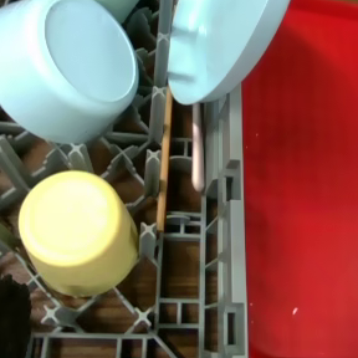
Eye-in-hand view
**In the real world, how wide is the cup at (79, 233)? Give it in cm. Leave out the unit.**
5.8

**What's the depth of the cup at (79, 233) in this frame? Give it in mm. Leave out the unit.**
226

